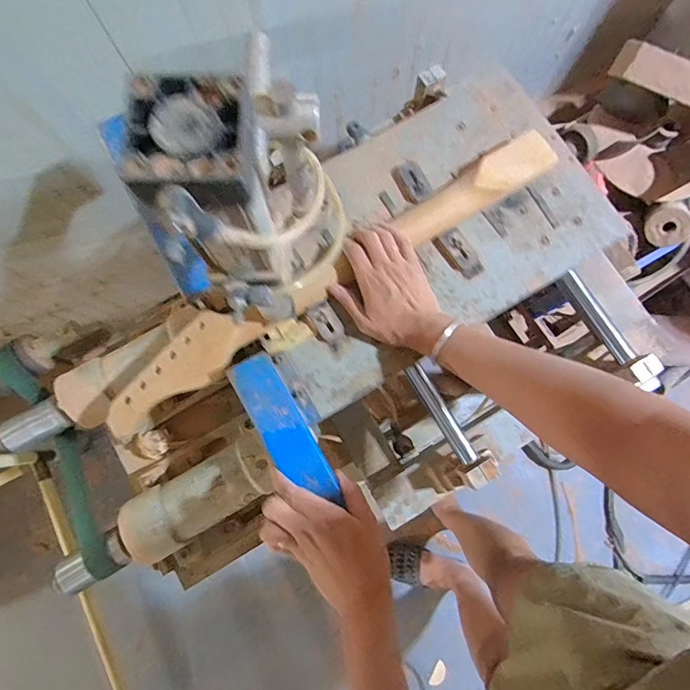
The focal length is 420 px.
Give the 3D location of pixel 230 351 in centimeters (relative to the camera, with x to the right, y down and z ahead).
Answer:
(-13.8, 0.8, 50.8)

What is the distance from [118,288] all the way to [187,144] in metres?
1.034

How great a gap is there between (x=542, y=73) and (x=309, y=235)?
0.894 meters

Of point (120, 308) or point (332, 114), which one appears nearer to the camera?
point (332, 114)

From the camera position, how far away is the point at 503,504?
1290 mm

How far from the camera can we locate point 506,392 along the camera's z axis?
432 mm

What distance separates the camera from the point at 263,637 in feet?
3.971

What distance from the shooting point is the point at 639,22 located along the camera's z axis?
1.097m

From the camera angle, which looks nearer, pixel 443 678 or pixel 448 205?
pixel 448 205

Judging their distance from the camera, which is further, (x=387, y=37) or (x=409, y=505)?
(x=387, y=37)

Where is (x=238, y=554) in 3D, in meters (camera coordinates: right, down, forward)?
(-0.157, 0.308, 0.622)

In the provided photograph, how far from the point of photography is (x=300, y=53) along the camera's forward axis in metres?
0.671

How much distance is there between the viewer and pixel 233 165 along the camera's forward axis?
0.212 metres

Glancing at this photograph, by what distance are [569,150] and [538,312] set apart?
1.890 ft

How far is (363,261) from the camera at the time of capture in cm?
51.4

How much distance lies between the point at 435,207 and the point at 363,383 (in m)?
0.255

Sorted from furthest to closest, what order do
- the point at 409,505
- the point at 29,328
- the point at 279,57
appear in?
the point at 29,328 > the point at 279,57 > the point at 409,505

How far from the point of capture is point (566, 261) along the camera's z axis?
56.7 centimetres

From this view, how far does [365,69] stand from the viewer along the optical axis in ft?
2.513

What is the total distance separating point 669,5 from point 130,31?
3.943 feet

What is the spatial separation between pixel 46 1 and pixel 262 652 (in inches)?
57.86

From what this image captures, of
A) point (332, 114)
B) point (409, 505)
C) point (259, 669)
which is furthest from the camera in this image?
point (259, 669)

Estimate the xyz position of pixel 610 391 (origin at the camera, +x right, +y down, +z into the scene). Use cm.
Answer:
(23.2, 4.1, 36.8)
